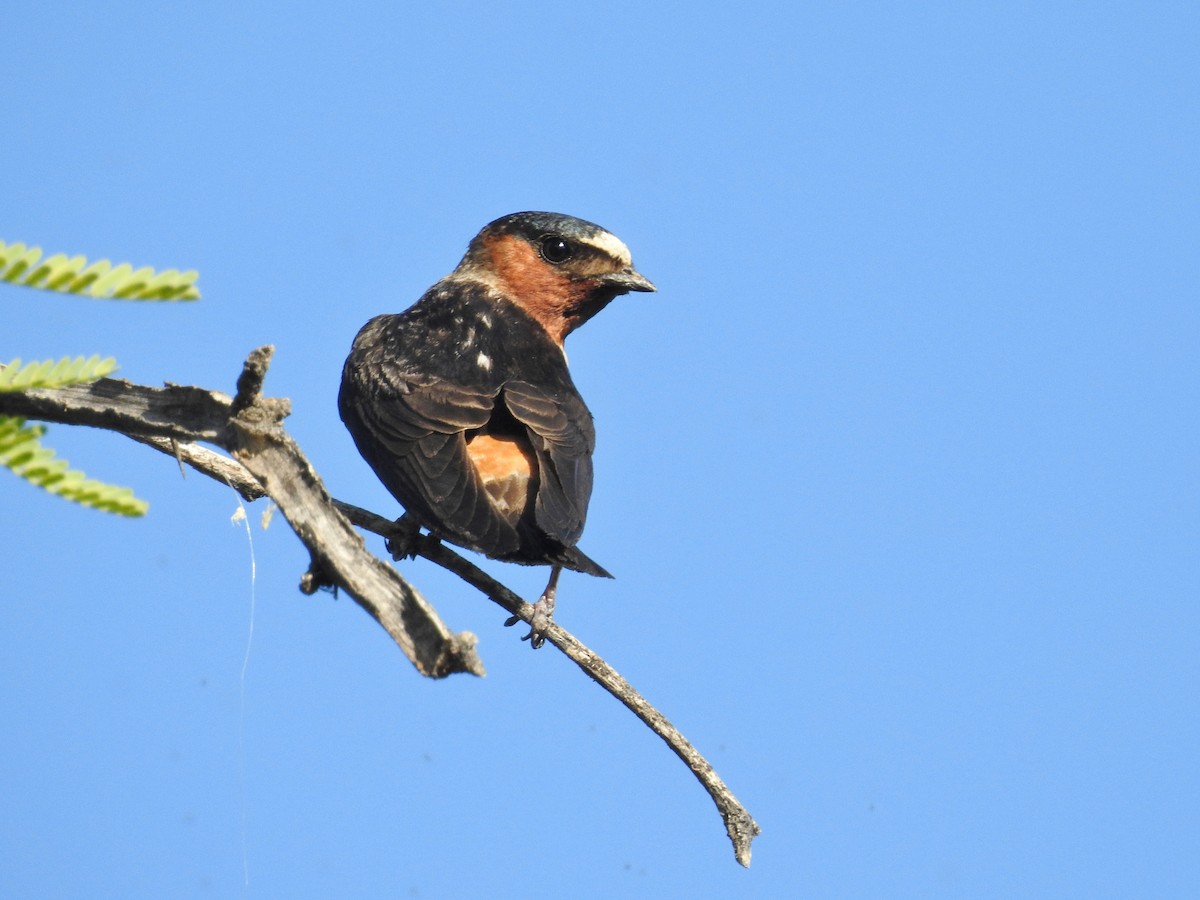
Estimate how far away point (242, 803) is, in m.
3.770
